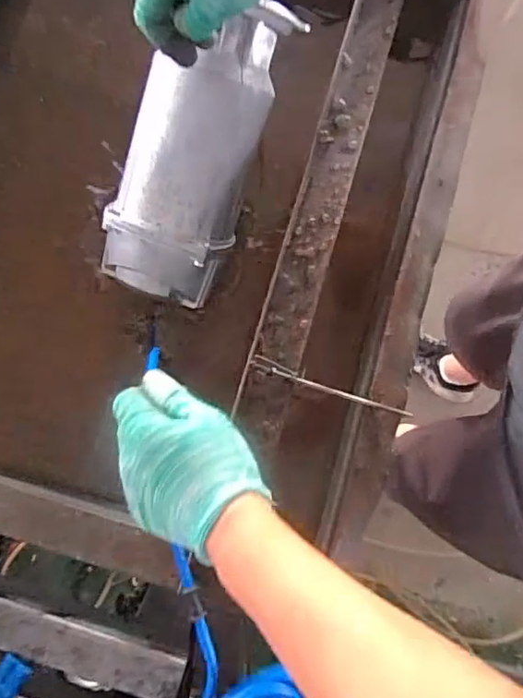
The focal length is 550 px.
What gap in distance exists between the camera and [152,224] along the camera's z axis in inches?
20.83

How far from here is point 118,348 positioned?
624mm

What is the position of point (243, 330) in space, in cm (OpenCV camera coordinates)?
(-2.3, -2.4, 61.7)

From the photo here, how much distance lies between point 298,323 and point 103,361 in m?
0.237

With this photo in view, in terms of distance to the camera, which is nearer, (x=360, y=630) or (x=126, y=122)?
(x=360, y=630)

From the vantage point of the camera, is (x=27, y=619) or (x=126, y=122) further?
(x=126, y=122)

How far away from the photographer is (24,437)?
0.601 metres

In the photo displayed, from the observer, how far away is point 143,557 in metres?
0.495

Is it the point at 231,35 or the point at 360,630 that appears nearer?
the point at 360,630

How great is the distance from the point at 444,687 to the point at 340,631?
5.6cm

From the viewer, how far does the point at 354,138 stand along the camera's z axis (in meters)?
0.574

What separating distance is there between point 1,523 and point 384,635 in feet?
1.118

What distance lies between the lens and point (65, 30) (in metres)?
0.741

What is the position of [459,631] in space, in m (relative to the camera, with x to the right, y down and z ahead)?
(0.429, 0.611, 1.267)

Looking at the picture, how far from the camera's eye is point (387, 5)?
61.4 cm

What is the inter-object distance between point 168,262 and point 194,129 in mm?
129

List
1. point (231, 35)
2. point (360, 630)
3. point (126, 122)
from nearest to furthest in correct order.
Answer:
1. point (360, 630)
2. point (231, 35)
3. point (126, 122)

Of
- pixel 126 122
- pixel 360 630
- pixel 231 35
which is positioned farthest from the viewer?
pixel 126 122

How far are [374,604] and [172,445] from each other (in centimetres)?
15.6

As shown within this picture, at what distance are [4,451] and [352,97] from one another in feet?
1.746

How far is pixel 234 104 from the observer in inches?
19.84

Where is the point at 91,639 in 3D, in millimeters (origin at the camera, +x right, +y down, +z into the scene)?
(-144, 241, 475)

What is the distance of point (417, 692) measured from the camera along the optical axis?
290 mm
